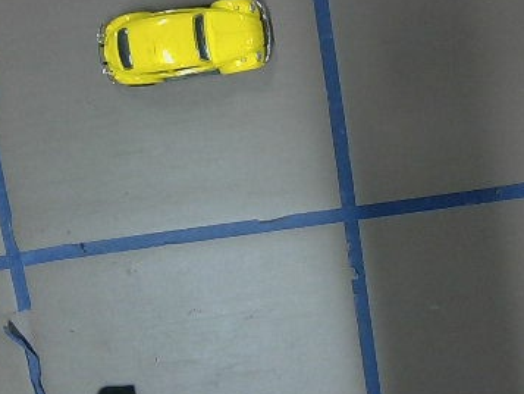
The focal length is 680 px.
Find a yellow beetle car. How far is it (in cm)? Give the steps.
Pixel: (226, 37)
Edge pixels: (100, 54), (272, 29)
Size in the image = √((272 - 100)² + (54 - 29)²) = 174 px
Actual size ≈ 11.4 cm
Distance = focal length · actual size / size in the image = 680 · 11.4 / 174 = 44.6 cm
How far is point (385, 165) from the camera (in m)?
0.47
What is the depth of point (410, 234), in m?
0.47
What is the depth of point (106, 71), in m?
0.46
